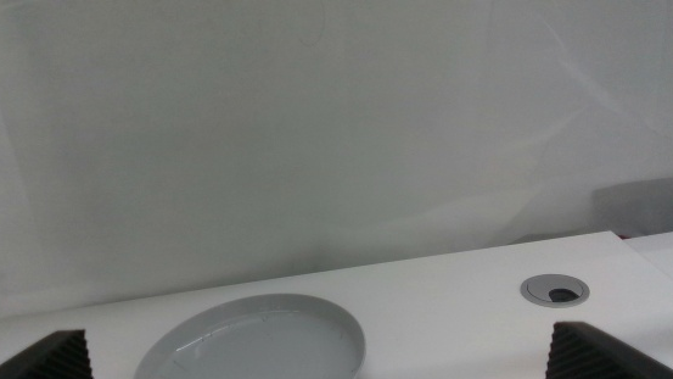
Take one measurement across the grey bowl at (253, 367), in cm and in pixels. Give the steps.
Actual span ≈ 18.3 cm
Edges: (139, 366), (362, 366)
Apparent span = 362 - 139 = 223 px
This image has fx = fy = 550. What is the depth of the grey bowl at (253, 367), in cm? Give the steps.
Distance = focal length · actual span / apparent span = 550 · 18.3 / 223 = 45.1 cm
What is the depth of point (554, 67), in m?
0.577
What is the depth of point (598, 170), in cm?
62.7
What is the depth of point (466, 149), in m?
0.597
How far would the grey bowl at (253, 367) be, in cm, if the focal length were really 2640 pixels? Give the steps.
Distance = focal length · actual span / apparent span = 2640 · 18.3 / 223 = 216.6 cm
